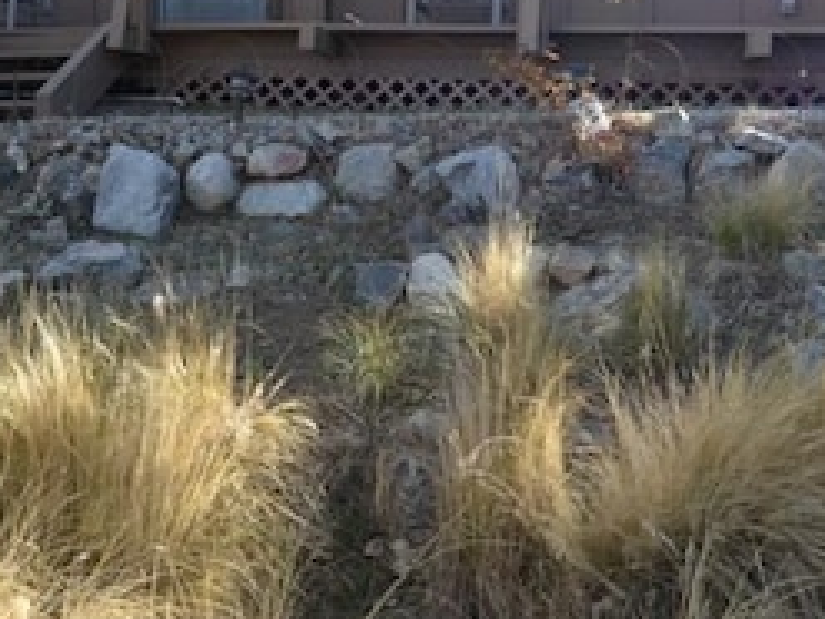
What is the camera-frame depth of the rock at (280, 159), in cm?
550.0
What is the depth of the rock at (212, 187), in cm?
547.5
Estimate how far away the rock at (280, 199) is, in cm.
540.2
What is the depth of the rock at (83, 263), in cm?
492.6
